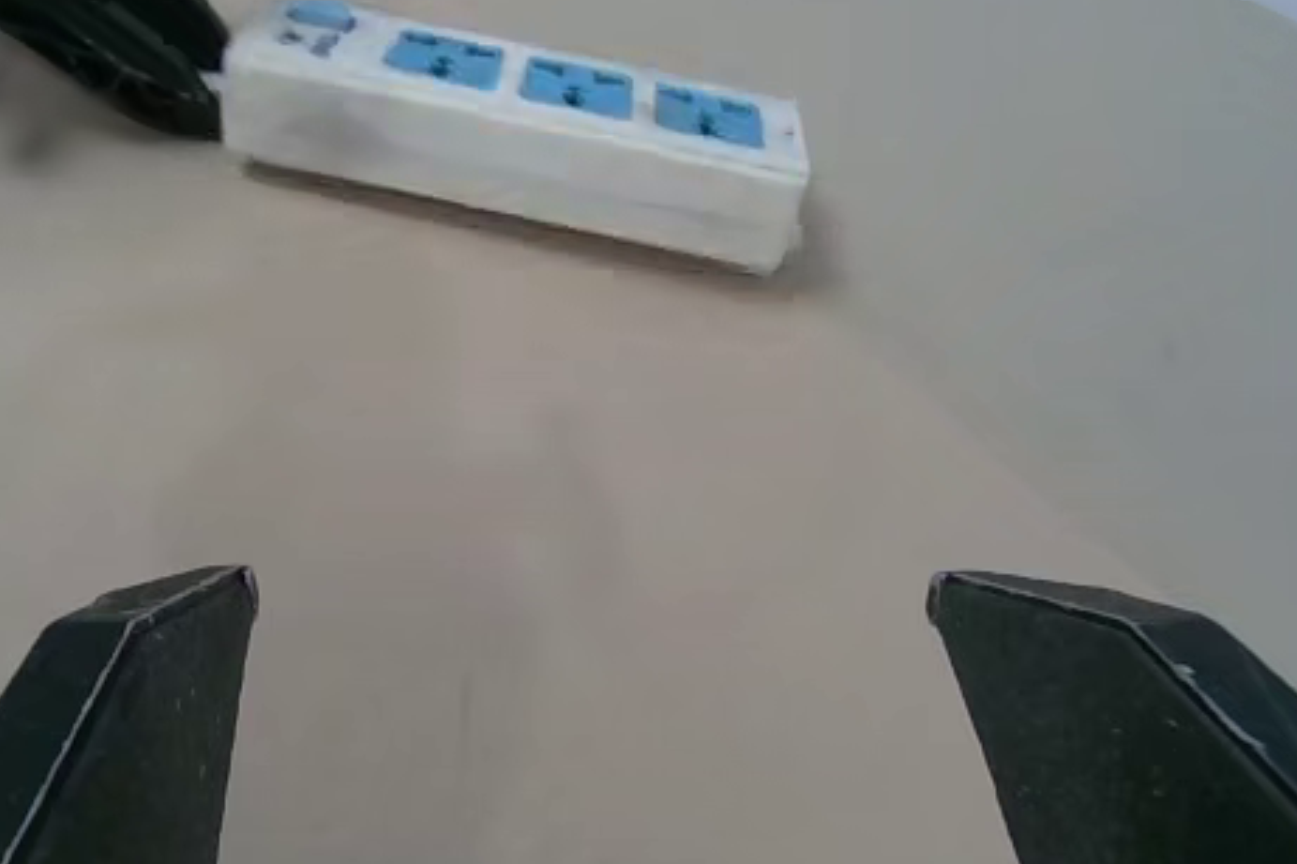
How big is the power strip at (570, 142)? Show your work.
True size: about 17.7 cm
Opposite edges: (227, 68), (802, 193)
Size in pixels = sqrt((802 - 227)^2 + (193 - 68)^2) = 588 px
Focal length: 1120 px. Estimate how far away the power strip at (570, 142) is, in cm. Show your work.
Depth = focal length * true size / size in pixels = 1120 * 17.7 / 588 = 33.7 cm
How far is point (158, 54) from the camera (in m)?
0.342
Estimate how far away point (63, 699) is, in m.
0.068
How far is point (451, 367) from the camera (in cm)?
31.2
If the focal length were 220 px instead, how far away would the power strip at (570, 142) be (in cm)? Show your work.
Depth = focal length * true size / size in pixels = 220 * 17.7 / 588 = 6.6 cm
